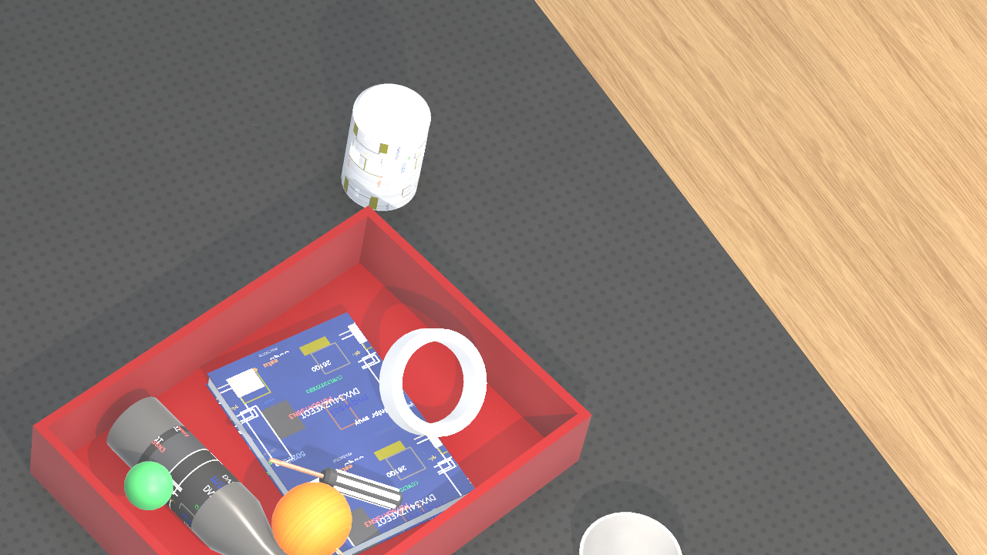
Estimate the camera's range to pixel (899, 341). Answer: About 4.22 m.
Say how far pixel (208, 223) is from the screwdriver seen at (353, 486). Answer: approx 0.37 m
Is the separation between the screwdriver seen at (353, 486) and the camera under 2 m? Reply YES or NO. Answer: NO
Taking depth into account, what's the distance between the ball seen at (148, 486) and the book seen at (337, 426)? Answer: approx 0.21 m
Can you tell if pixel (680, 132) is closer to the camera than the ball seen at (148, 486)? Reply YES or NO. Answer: NO
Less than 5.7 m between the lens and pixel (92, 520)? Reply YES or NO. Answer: YES
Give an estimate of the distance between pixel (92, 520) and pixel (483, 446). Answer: I'd say 0.37 m.
